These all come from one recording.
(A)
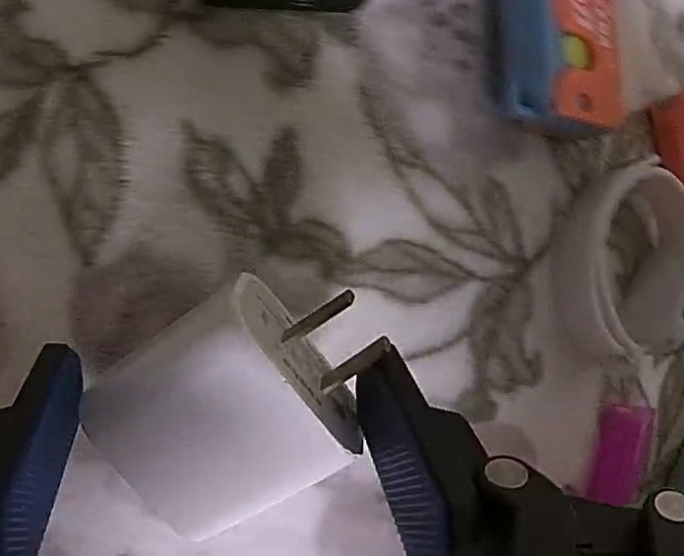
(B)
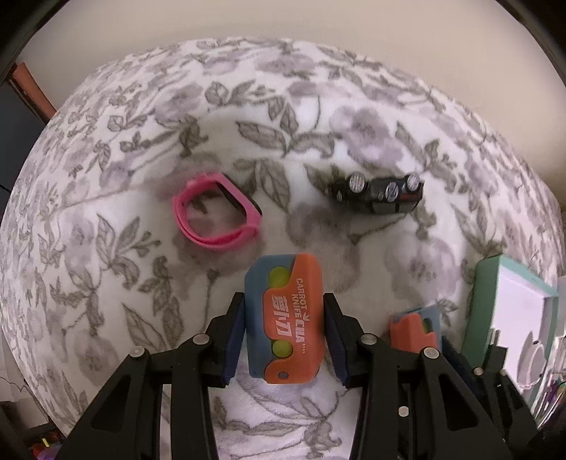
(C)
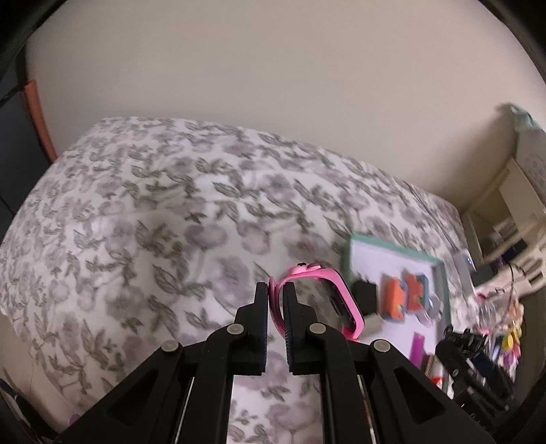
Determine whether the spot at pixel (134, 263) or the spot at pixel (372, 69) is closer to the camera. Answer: spot at pixel (134, 263)
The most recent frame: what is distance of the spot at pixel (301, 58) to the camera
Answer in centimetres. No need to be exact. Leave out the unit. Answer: 34
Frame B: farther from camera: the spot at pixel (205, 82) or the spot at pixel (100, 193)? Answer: spot at pixel (205, 82)
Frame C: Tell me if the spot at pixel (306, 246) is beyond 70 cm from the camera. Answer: No
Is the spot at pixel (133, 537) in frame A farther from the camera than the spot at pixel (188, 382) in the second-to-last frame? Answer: Yes
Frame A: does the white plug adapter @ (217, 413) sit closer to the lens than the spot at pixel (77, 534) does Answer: Yes
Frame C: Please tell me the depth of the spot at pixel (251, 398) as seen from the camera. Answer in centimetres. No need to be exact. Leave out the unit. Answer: 20
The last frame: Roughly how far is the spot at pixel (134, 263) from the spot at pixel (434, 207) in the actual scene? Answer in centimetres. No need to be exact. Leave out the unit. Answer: 70
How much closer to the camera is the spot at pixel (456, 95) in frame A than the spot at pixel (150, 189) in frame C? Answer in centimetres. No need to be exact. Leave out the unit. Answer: 19
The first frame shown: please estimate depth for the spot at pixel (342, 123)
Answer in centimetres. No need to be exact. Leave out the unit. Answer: 15
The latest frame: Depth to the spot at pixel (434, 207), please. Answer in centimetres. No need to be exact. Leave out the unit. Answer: 45
